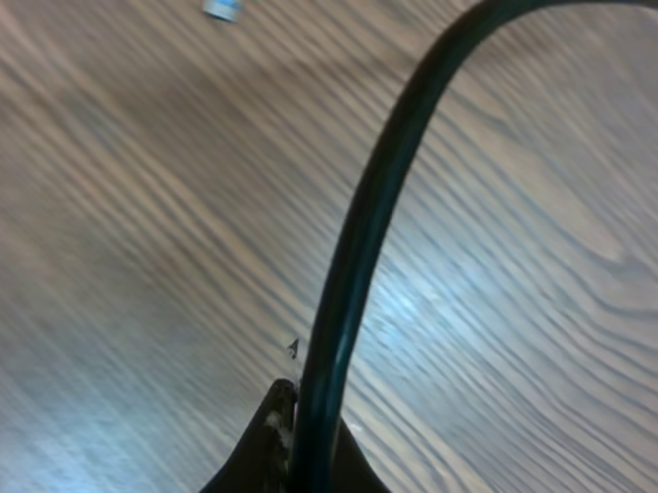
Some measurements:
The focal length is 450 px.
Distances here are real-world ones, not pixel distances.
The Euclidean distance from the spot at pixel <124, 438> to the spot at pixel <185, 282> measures seven centimetres.
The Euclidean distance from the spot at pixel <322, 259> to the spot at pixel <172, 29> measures twelve centimetres.
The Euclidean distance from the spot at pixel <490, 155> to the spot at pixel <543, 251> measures five centimetres.
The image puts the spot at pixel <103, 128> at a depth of nineteen centimetres.
